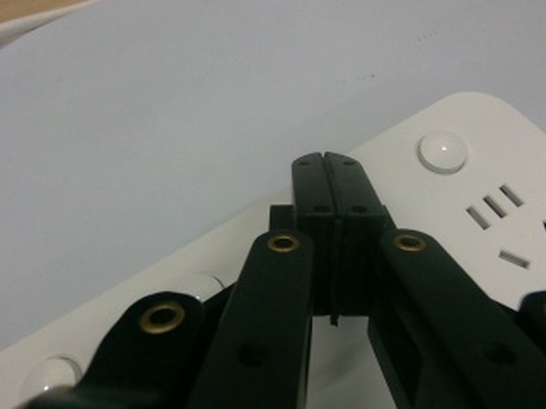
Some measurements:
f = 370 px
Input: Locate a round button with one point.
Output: 442,152
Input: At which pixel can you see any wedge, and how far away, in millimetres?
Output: I'd need a view that shows the wedge, and this one doesn't.
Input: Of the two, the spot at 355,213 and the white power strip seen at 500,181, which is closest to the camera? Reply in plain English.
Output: The spot at 355,213 is nearer.
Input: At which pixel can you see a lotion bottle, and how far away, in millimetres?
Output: No lotion bottle in view, so I can't say.
